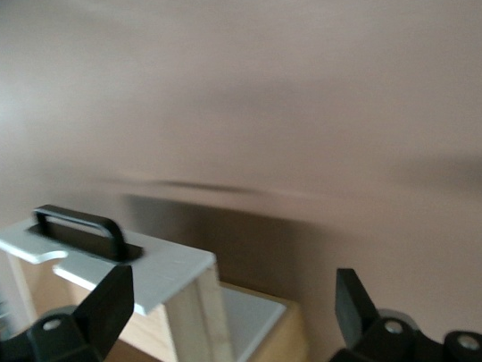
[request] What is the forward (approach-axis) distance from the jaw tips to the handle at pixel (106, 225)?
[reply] 16.4 centimetres
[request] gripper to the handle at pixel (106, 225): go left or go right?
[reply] left
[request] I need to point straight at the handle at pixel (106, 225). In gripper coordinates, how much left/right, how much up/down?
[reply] left: 13.5 centimetres and down: 3.3 centimetres
